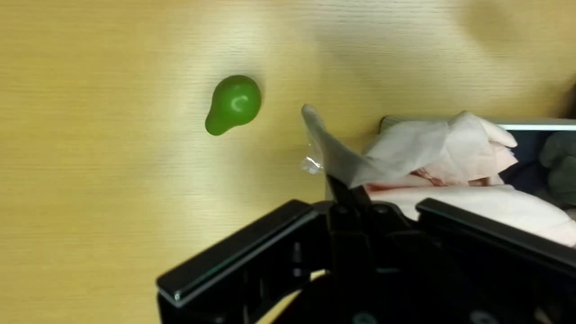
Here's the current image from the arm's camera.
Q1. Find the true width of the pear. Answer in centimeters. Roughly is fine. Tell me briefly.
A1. The pear: about 6 centimetres.

